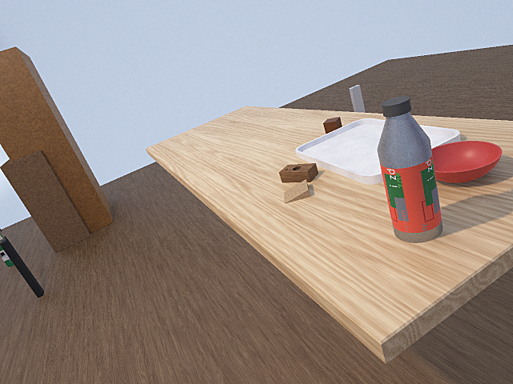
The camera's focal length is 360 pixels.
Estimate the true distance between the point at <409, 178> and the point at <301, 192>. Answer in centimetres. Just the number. 26.2
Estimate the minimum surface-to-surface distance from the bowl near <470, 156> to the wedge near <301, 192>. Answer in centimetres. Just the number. 18.4
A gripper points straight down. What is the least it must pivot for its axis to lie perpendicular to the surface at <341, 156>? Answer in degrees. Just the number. 0
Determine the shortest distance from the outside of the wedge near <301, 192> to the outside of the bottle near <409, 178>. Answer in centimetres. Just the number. 19.0
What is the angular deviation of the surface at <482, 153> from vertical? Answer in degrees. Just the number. 36
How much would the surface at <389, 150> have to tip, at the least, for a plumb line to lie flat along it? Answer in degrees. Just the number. 25
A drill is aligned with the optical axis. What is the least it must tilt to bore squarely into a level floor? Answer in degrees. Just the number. 68
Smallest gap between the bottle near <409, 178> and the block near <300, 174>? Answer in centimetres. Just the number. 24.1
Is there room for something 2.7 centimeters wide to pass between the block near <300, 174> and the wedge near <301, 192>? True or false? false
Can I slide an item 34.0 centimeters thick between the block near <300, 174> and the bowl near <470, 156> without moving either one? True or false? false
